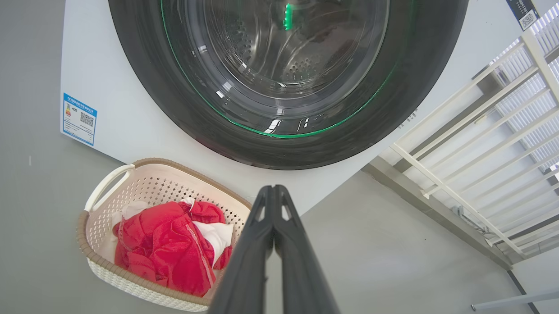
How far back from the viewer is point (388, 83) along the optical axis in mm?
368

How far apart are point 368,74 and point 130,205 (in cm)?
50.5

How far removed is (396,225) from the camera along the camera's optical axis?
1.298 metres

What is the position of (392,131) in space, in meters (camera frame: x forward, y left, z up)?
(0.390, -0.202, 0.046)

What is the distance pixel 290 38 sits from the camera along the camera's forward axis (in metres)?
0.390

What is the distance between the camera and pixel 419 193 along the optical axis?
1628mm

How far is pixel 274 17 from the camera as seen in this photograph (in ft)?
1.229

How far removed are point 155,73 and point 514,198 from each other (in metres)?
2.352

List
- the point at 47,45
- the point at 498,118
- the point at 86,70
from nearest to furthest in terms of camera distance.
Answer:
the point at 86,70 → the point at 47,45 → the point at 498,118

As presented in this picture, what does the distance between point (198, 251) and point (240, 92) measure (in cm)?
30.5

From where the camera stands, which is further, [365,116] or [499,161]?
[499,161]

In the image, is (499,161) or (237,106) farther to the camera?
(499,161)

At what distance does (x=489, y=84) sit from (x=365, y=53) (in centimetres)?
141.4

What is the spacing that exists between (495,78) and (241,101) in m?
1.561

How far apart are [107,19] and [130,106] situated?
0.143 meters

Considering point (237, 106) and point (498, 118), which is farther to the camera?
point (498, 118)

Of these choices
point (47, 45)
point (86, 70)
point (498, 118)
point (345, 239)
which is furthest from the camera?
point (498, 118)

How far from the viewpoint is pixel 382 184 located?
60.61 inches

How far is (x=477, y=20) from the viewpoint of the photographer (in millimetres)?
303

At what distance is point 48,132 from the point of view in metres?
0.437

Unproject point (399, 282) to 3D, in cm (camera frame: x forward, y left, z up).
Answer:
(96.9, -56.3, -58.8)

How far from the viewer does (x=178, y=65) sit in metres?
0.372

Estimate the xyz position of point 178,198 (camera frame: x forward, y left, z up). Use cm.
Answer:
(48.6, 22.6, -9.5)
